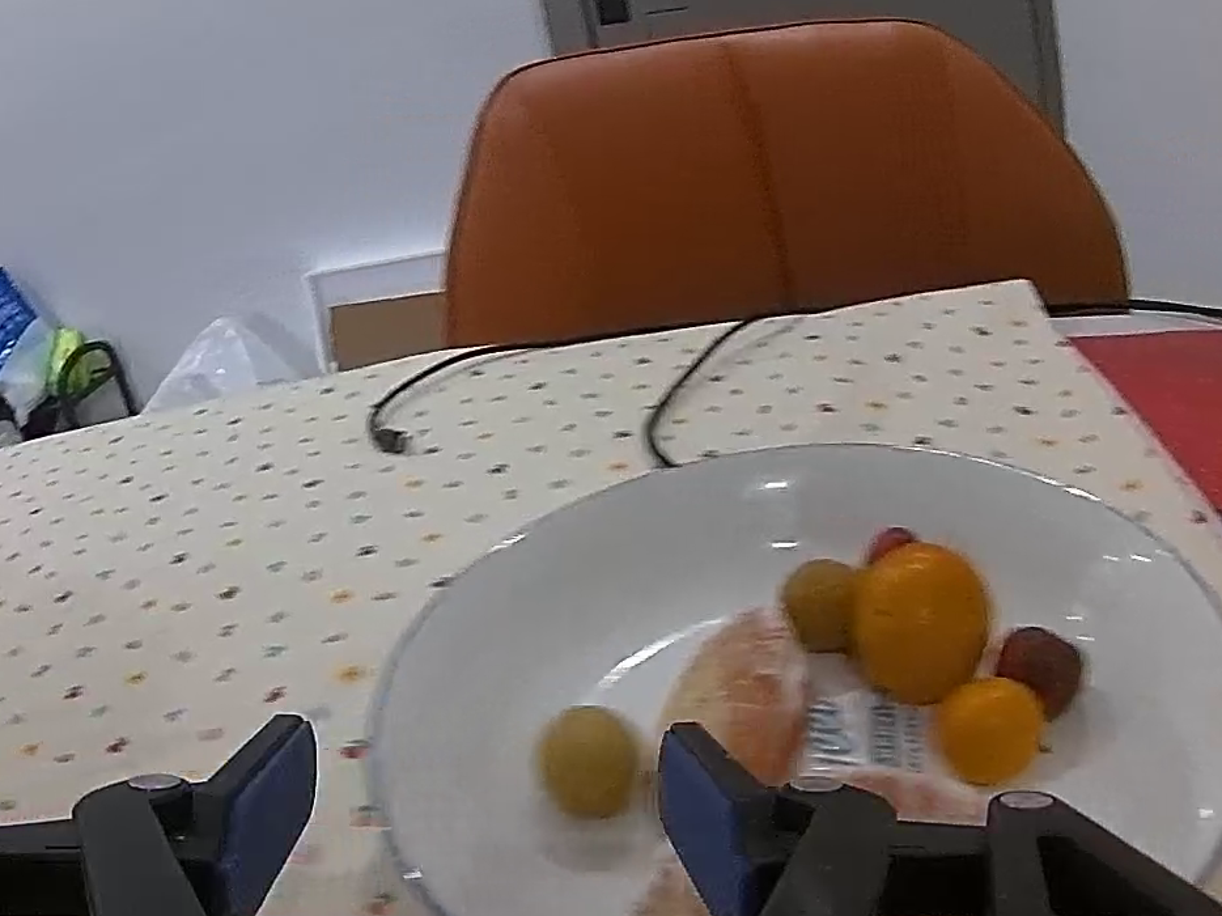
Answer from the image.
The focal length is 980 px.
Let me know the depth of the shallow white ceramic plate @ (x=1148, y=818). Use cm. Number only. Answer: 15.9
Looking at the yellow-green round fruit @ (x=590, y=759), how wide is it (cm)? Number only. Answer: 2.4
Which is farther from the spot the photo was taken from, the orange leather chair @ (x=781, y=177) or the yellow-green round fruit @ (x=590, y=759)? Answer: orange leather chair
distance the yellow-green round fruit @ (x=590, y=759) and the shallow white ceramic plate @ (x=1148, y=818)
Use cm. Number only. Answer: 12.6
